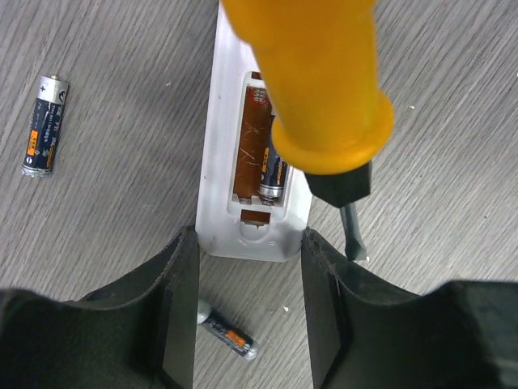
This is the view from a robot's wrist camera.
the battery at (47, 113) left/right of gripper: left
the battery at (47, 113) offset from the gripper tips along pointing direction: 2.7 cm
